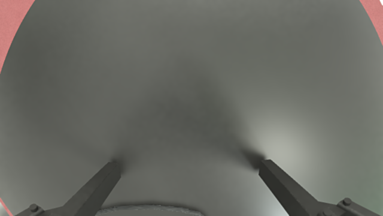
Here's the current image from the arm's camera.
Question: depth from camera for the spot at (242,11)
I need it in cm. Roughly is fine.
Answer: ~9 cm

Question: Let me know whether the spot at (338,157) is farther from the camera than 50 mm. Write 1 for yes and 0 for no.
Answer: 1

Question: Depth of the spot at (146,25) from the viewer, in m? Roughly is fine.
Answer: ~0.09 m

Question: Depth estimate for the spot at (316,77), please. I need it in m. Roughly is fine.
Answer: ~0.10 m

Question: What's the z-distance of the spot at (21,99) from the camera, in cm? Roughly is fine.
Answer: ~9 cm

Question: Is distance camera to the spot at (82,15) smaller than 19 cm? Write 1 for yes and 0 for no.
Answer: 1

